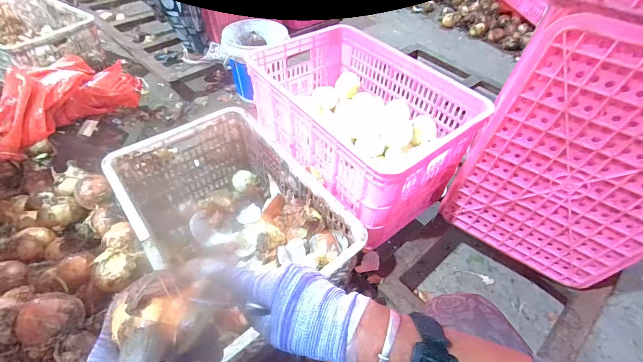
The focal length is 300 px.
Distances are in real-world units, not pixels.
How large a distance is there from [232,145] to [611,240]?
0.90 m

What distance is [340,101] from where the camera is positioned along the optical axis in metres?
0.94

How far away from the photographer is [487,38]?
185.2 centimetres

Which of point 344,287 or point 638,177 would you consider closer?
point 638,177

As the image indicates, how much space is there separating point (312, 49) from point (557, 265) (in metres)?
0.82

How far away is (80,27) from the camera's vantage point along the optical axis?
3.828ft

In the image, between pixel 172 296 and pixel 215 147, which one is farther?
pixel 215 147

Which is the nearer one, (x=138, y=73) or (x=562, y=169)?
(x=562, y=169)

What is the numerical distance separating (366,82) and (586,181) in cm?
60.0

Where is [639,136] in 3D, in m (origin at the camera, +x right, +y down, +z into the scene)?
(0.484, -0.068, 0.455)

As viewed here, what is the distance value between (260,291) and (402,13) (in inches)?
90.14

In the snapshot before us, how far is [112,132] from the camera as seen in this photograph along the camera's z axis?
108.4 cm

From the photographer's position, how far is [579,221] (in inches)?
22.93

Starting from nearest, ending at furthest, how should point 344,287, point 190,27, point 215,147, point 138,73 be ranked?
point 344,287 → point 215,147 → point 190,27 → point 138,73

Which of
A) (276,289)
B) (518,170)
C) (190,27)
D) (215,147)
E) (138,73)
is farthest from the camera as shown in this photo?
(138,73)

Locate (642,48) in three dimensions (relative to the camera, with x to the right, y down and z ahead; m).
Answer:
(0.429, -0.177, 0.400)

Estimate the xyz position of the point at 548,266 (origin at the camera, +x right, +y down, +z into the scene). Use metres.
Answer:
(0.517, 0.193, 0.681)

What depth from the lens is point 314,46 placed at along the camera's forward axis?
873mm

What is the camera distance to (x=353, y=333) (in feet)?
0.83

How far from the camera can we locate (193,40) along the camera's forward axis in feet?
3.97

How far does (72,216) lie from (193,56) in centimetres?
80.1

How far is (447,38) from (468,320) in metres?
1.99

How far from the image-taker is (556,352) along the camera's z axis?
592 mm
